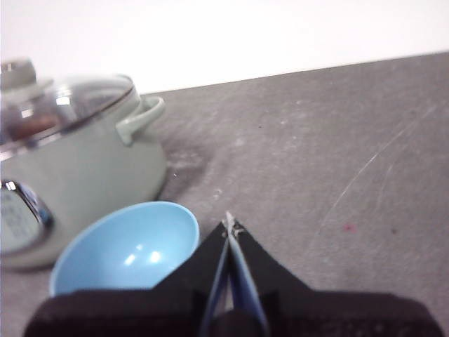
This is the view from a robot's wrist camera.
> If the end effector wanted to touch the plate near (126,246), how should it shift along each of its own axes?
Left: 0.099 meters, down: 0.107 meters, forward: 0.141 meters.
